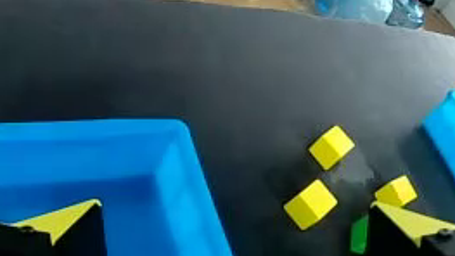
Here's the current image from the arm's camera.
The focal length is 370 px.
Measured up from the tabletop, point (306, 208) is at 0.9 inches.
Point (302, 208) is 0.7 inches above the tabletop.
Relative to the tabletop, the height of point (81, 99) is 0.0 inches.
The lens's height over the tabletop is 10.9 inches.
